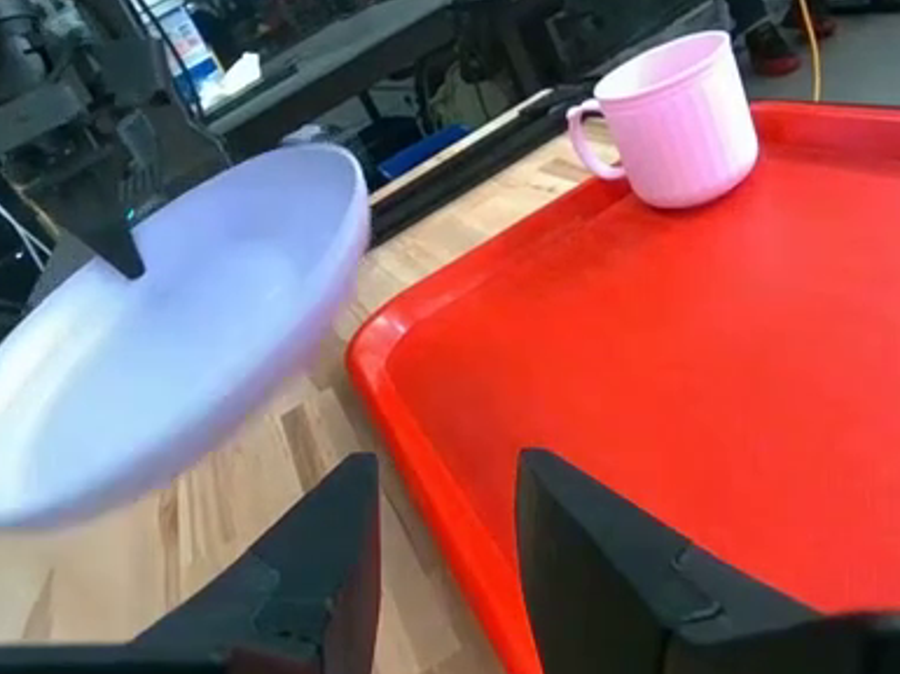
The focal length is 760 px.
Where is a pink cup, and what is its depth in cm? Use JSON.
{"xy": [672, 99], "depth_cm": 46.7}
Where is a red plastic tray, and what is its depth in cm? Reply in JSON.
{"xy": [802, 356], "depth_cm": 34.6}
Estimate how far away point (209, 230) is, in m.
0.463
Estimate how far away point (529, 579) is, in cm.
9.2
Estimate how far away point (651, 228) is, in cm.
51.5
